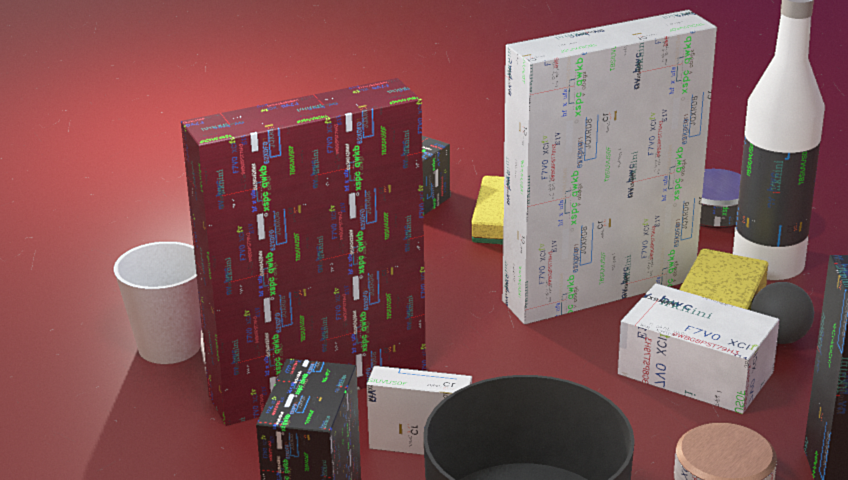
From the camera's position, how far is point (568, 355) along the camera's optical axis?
1516 millimetres

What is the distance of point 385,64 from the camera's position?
213.6 cm

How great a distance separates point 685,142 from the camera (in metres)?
1.54

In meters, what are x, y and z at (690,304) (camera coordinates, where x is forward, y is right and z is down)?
(1.478, 0.254, 0.062)

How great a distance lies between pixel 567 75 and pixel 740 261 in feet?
0.98

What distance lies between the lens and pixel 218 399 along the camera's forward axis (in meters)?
1.43

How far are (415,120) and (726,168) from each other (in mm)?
618

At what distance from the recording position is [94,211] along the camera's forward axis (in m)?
1.78

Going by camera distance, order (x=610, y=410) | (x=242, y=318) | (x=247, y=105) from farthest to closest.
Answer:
(x=247, y=105) > (x=242, y=318) > (x=610, y=410)

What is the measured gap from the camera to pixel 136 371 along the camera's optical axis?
150.2cm

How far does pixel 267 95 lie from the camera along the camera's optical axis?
2.05m

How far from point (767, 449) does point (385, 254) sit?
378 millimetres

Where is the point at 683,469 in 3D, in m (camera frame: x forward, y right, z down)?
(1.316, 0.220, 0.195)

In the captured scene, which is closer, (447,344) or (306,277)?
(306,277)

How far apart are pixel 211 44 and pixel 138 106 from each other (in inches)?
8.56

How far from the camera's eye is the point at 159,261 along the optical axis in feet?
5.03

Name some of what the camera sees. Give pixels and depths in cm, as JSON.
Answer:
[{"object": "bottle", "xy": [781, 152], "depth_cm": 155.8}]

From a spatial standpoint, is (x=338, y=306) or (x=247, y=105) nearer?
(x=338, y=306)
